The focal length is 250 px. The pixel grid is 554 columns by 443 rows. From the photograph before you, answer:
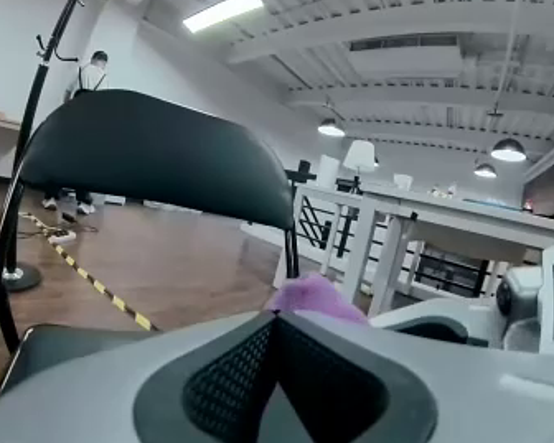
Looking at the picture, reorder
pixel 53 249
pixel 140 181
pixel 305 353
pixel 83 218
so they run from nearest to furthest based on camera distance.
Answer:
pixel 305 353, pixel 140 181, pixel 53 249, pixel 83 218

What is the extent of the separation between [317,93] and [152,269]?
14.219 ft

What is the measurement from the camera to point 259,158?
44.8 cm

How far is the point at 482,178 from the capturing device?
4.17 metres

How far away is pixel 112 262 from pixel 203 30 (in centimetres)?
359.7

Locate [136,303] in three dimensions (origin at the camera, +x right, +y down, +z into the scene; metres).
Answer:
(-0.662, 0.405, 1.069)

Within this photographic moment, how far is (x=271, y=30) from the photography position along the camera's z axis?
296.4 cm

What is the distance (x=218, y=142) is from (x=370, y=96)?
4.41m

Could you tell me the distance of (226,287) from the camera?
155.8 centimetres

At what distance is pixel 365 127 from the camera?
5.04 m

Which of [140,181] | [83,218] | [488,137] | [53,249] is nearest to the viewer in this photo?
[140,181]

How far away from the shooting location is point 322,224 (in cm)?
387.7

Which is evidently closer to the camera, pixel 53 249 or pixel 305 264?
pixel 53 249

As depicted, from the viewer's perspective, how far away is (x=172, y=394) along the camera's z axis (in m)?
0.06

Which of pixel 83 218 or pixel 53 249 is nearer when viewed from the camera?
pixel 53 249

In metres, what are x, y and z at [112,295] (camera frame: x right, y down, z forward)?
(-0.786, 0.376, 1.060)

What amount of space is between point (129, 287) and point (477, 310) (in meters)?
1.43

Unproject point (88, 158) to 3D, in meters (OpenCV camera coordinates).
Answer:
(-0.263, -0.082, 0.287)

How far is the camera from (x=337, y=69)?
143.85 inches

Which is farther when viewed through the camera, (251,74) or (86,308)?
(251,74)

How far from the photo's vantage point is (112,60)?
2.29 metres

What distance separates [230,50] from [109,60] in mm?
1994

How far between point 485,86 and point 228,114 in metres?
4.23
